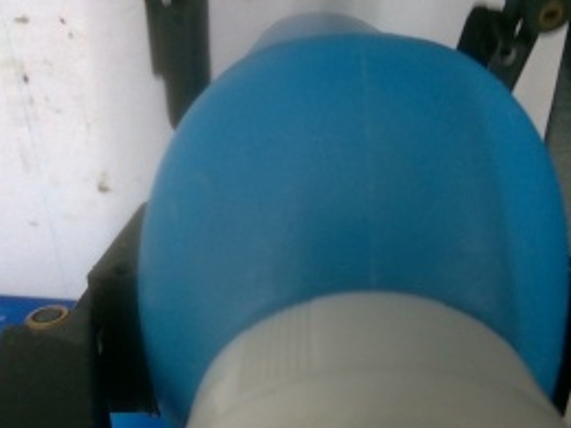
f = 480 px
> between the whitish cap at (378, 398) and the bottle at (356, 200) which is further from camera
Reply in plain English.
Between the whitish cap at (378, 398) and the bottle at (356, 200), the object deeper in the scene is the bottle.
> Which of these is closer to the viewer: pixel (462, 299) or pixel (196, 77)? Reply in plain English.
When pixel (462, 299) and pixel (196, 77) are compared by distance to the camera, the closer is pixel (462, 299).
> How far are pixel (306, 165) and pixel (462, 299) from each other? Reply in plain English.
Going straight from pixel (306, 165) to pixel (462, 299) covers 3.1 centimeters.
